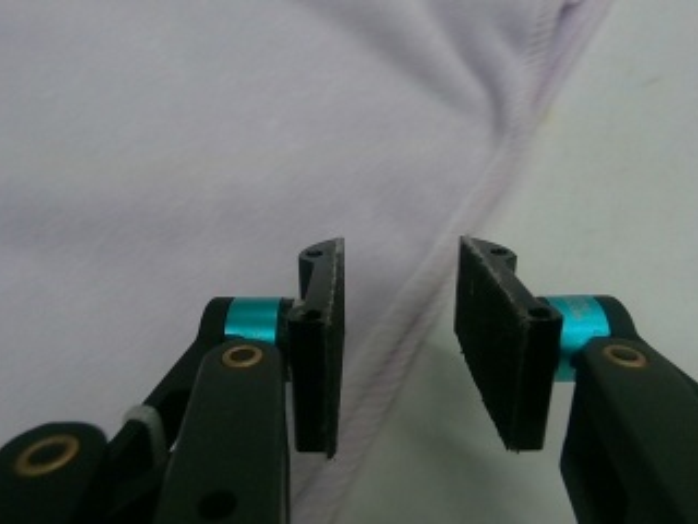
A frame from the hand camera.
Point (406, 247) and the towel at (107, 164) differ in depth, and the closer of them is point (406, 247).
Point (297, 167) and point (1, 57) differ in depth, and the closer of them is point (297, 167).
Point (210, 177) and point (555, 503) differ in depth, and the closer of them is point (555, 503).
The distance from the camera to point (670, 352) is 0.11 m.
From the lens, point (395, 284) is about 0.12 m away.
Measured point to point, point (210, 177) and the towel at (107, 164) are 0.04 m apart.
